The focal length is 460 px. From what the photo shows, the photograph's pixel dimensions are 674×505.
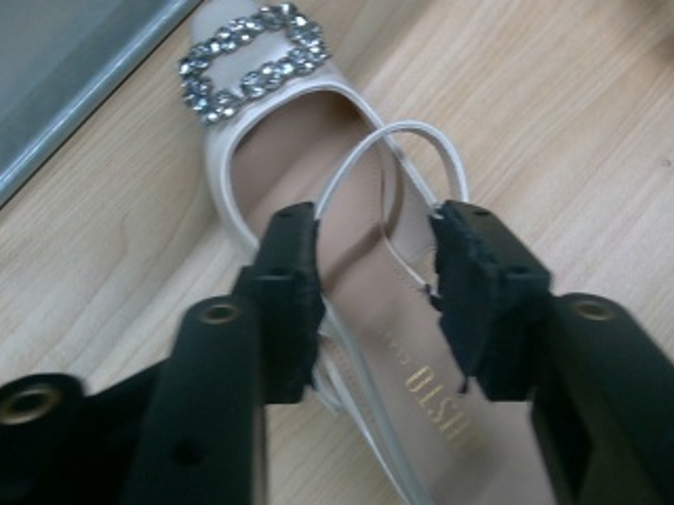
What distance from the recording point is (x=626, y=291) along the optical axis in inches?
7.69

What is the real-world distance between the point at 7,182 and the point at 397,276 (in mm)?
181

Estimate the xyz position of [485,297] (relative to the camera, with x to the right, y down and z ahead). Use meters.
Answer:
(0.027, 0.008, 0.084)

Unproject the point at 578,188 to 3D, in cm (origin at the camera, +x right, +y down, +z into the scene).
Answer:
(10.9, -2.9, 20.3)

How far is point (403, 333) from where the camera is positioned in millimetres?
183

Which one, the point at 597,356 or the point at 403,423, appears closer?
the point at 597,356

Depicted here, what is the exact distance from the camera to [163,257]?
8.20 inches

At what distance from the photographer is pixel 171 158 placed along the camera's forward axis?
8.43 inches

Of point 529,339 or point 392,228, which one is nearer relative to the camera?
point 529,339

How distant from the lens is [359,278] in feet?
0.583

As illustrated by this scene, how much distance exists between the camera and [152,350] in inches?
8.00

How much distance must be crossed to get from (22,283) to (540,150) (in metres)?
0.245

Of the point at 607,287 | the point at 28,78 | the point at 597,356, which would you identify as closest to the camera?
the point at 597,356

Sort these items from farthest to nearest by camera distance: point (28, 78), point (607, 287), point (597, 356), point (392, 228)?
point (28, 78)
point (607, 287)
point (392, 228)
point (597, 356)

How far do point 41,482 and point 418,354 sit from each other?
151 millimetres

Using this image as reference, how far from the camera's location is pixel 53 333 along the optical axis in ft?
0.678

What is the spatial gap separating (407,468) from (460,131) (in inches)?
5.84

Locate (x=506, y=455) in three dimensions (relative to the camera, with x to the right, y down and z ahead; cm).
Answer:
(7.2, 8.6, 19.0)

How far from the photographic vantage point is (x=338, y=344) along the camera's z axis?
17.0cm

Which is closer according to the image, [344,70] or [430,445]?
[430,445]

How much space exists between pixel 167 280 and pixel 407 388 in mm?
115

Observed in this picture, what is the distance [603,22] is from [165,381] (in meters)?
0.248

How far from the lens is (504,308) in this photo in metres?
0.080
